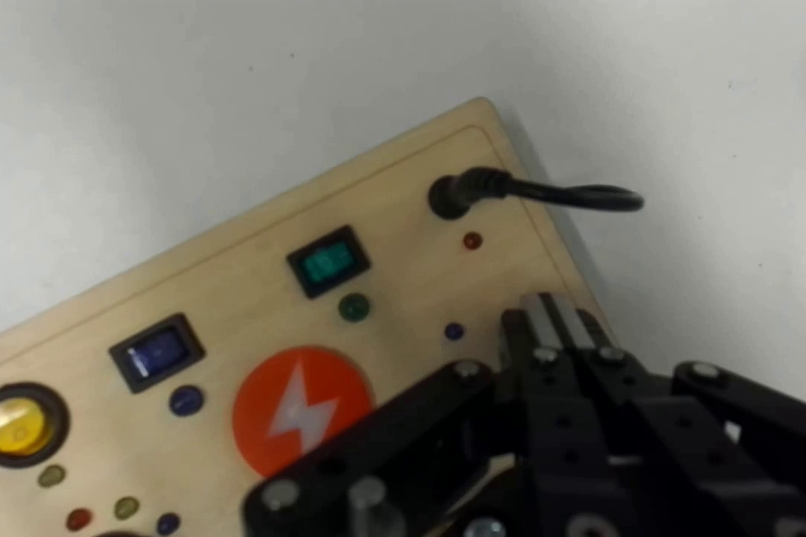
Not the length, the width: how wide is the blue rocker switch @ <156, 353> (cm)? 1.4 cm
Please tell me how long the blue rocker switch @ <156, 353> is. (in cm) 2.2 cm
